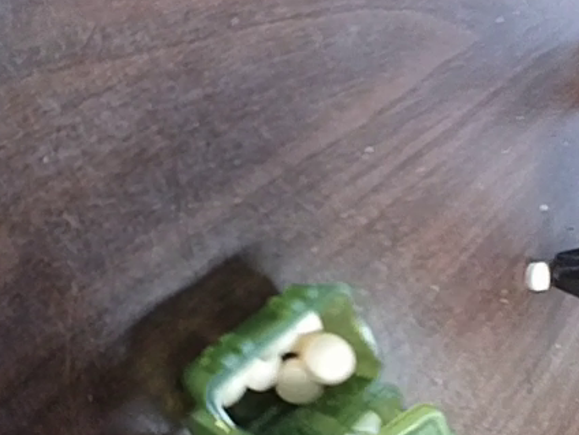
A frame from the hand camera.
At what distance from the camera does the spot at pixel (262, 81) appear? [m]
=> 0.115 m
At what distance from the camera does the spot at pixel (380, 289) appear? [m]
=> 0.130 m
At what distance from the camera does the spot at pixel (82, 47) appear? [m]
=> 0.091 m
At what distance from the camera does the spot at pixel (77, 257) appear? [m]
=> 0.087 m
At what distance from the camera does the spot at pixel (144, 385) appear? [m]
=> 0.091 m
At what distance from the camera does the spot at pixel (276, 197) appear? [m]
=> 0.114 m
